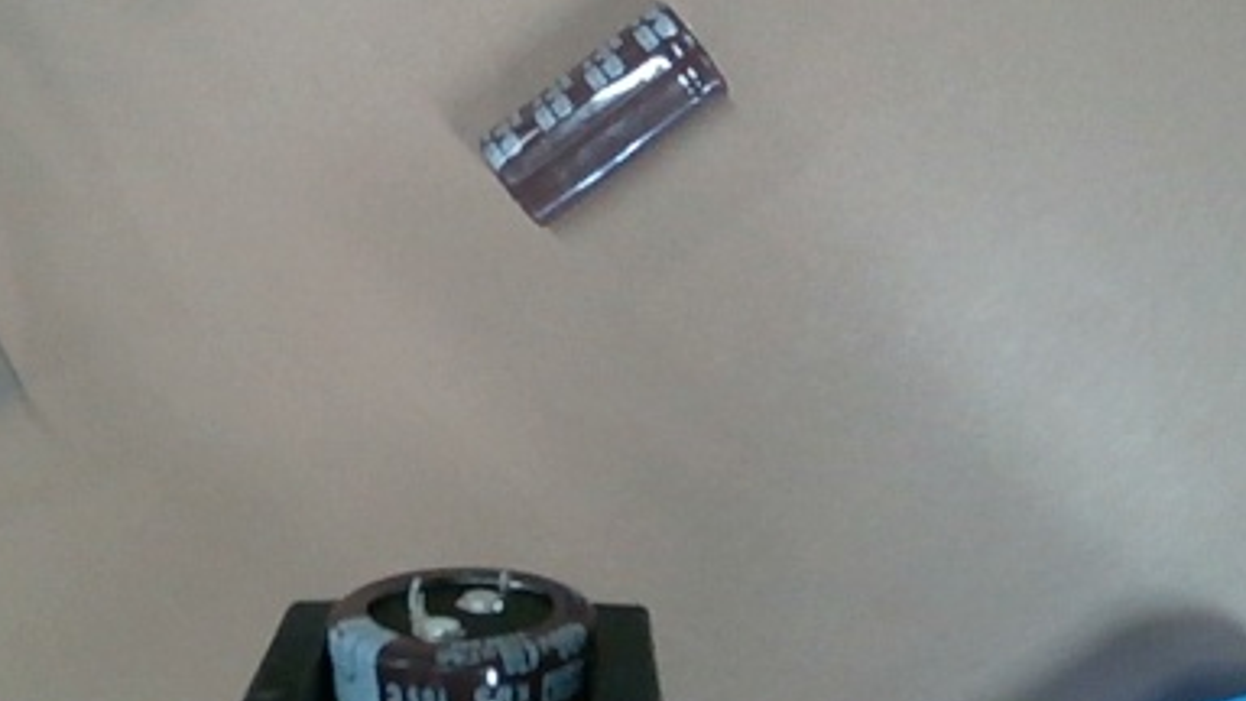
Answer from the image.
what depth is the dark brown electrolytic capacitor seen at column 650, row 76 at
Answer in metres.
0.316 metres or so.
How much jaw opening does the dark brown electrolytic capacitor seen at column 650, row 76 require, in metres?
0.027 metres, roughly.
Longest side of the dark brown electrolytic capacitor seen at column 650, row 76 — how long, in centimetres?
6.0 centimetres or so.
